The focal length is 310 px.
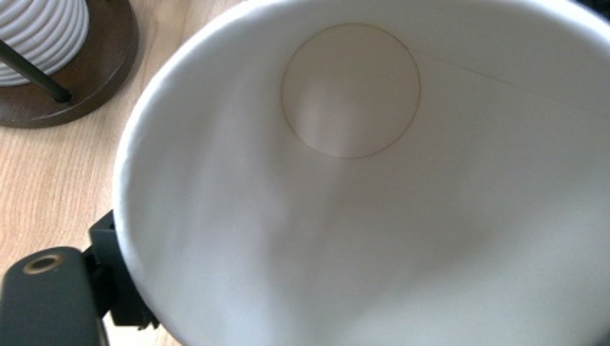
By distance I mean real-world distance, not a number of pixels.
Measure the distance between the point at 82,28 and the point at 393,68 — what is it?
16.4 centimetres

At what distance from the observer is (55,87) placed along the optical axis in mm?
149

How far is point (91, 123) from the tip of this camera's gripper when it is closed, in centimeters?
14.5

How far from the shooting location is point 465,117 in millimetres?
90

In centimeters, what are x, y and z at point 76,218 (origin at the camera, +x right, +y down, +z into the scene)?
(-11.9, 2.3, 16.1)

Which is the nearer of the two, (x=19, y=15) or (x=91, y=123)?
(x=19, y=15)

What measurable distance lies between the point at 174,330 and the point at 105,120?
15.4 cm

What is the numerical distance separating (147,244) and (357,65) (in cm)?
8.6

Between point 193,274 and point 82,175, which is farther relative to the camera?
point 82,175

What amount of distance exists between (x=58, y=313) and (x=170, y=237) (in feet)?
0.072

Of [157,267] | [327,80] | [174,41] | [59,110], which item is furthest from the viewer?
[174,41]

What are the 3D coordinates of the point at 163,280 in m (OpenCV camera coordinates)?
(-0.028, 0.021, 0.062)

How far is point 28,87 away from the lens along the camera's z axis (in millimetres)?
158

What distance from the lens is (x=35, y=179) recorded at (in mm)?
162

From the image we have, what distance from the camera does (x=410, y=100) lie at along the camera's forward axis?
0.375 feet

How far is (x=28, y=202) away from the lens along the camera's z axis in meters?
0.159

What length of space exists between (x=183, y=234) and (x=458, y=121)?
8.1 centimetres

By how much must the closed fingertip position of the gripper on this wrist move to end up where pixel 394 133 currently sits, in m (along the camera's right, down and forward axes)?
(0.026, -0.023, 0.011)

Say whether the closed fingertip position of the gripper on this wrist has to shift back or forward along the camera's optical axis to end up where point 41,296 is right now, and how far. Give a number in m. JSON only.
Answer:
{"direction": "back", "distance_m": 0.062}

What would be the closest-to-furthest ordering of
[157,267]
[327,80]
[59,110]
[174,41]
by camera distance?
1. [157,267]
2. [327,80]
3. [59,110]
4. [174,41]

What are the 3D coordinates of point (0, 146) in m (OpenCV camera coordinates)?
(-0.159, -0.014, 0.163)

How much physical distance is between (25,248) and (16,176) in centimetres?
3.8

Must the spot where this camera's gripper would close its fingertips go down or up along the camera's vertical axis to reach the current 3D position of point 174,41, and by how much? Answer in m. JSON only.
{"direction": "up", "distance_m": 0.087}

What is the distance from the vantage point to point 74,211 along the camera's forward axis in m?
0.161

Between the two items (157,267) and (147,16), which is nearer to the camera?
(157,267)

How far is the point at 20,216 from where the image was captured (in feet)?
0.516

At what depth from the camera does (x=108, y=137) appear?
0.563ft
